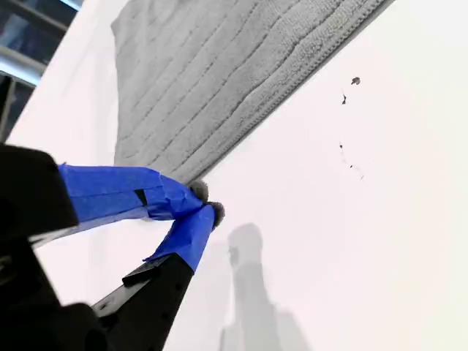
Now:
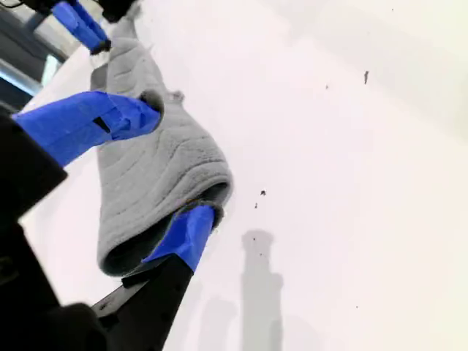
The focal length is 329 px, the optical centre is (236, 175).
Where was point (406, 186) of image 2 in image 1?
out of view
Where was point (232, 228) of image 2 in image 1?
[302, 121]
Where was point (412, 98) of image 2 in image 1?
out of view
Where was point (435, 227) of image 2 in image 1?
out of view
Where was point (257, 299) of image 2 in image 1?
[341, 211]
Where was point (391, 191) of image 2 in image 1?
out of view
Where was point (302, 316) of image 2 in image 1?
[412, 234]
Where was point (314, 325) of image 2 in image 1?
[434, 246]
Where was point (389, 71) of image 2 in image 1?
out of view
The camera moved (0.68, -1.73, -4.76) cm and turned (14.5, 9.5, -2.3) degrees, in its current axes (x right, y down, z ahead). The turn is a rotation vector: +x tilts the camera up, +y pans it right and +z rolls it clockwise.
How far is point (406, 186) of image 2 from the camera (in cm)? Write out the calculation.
In image 1: out of view, so can't triangulate
Estimated depth ~ 14.8 cm
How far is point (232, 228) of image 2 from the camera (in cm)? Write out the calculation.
In image 1: (302, 121)
Lens distortion: small
Corrected for the turn = (302, 121) rotated by (-14.5, -9.5, 2.3) degrees = (246, 207)
Disparity in y = 207 - 228 = -21 px
Pixels from centre = 207 - 175 = 32 px
Depth = (focal length * move down - pixels from centre * move ahead) / disparity = (329 * (-1.73) - 32 * (-4.76)) / (-21) = (-569.17 - (-152.32)) / (-21) = -416.85 / (-21) = 19.9 cm
